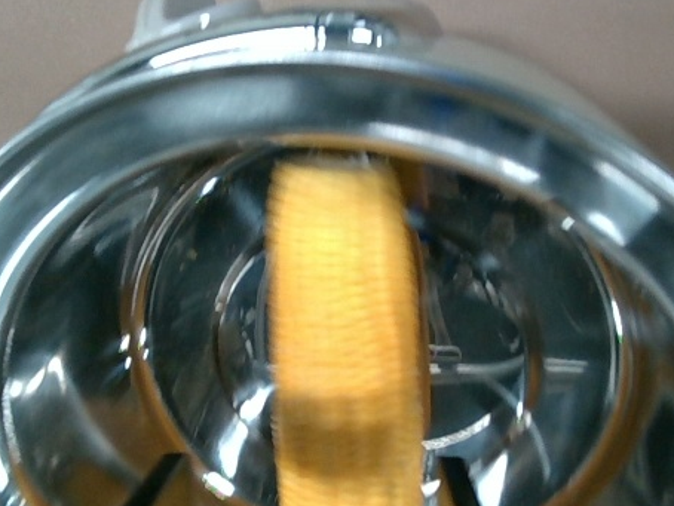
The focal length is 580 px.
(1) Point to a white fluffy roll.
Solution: This photo doesn't show any white fluffy roll.
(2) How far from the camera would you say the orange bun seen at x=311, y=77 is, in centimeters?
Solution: I can't find the orange bun in this picture.
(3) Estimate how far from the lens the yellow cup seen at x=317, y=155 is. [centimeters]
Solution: This photo doesn't show any yellow cup.
